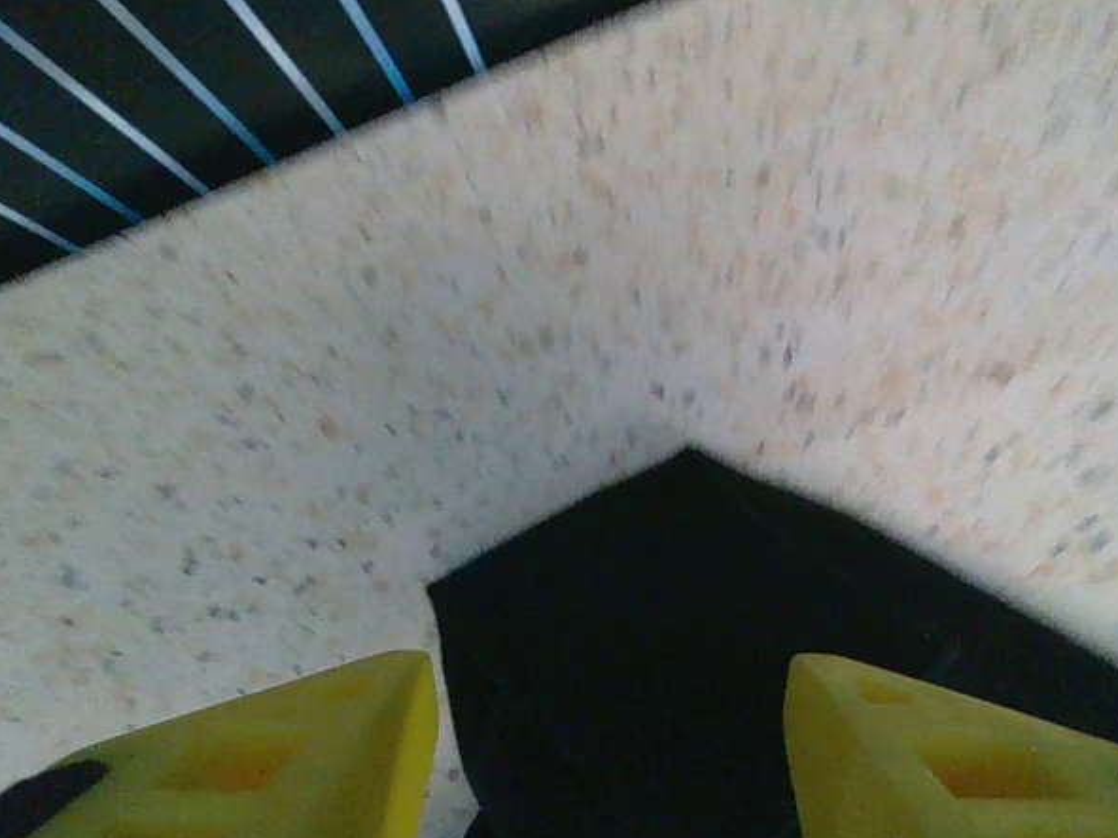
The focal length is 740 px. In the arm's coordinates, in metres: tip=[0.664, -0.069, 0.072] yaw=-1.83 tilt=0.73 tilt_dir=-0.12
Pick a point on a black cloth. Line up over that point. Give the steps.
Black cloth: at (619, 644)
Spot straight below the gripper: (630, 672)
Error right in the image ~ -0.002 m
Error up in the image ~ 0.005 m
Image right, in the arm's axes = (cos(yaw), sin(yaw)) = (cos(-1.83), sin(-1.83)) = (-0.256, -0.967)
Image up, in the arm's axes = (-sin(yaw), cos(yaw)) = (0.967, -0.256)
Move = error right * image right + error up * image up = -0.002 * (-0.256, -0.967) + 0.005 * (0.967, -0.256) = (0.005, 0.001) m
Target = tip + move = (0.664, -0.069) + (0.005, 0.001) = (0.669, -0.068) m
Length of the move = sqrt(0.005**2 + 0.001**2) = 0.005 m
Lined up before the move (within 0.02 m)? 0.005 < 0.02, so yes
